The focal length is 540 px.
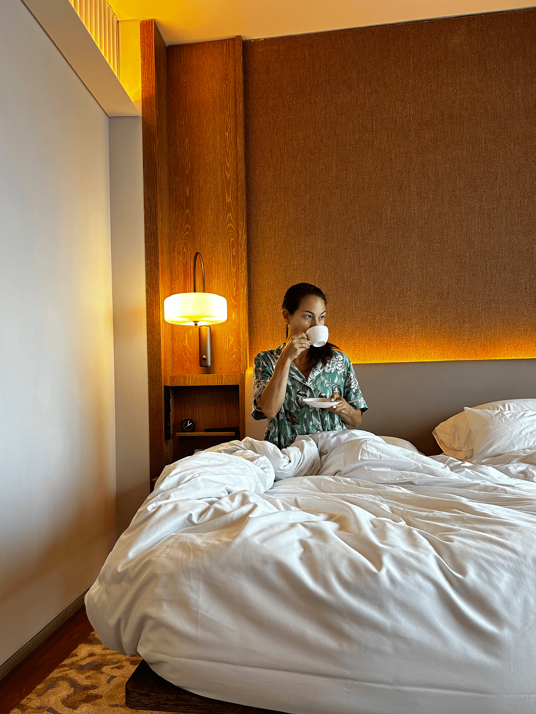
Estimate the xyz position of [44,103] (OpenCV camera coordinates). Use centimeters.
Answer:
(-94, -106, 225)

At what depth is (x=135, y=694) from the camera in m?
0.95

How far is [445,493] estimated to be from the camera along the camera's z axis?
57.4 inches

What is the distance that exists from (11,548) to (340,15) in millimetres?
3246

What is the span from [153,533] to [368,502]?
0.56m

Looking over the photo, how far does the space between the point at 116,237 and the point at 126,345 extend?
608 millimetres

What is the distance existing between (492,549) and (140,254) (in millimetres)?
2483

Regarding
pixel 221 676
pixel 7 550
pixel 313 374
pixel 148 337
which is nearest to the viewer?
pixel 221 676

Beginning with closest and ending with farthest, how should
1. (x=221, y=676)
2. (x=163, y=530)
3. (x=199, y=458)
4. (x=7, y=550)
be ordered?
(x=221, y=676) < (x=163, y=530) < (x=199, y=458) < (x=7, y=550)

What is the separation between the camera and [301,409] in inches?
92.7

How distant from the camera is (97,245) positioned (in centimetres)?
279

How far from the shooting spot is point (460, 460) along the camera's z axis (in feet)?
7.60

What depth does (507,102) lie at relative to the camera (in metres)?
3.15

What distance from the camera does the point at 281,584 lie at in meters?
0.93

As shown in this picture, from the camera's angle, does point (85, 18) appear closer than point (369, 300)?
Yes

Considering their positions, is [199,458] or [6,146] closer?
[199,458]

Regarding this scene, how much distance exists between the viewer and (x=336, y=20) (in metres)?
3.19

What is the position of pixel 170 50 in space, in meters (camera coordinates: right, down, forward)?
(-0.62, -1.94, 3.39)

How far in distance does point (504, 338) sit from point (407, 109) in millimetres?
1483

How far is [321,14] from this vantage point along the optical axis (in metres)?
3.13

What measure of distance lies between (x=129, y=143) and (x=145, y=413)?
5.00 feet

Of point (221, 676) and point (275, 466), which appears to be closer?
point (221, 676)

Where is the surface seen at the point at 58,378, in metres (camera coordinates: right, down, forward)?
(-0.89, 0.09, 2.28)
